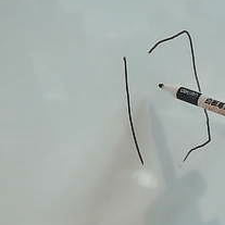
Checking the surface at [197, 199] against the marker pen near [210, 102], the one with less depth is the marker pen near [210, 102].
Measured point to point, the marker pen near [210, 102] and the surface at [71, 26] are 17.5 cm apart.
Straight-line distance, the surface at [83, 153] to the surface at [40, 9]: 16.9 cm.
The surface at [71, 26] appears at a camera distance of 56.2 cm.
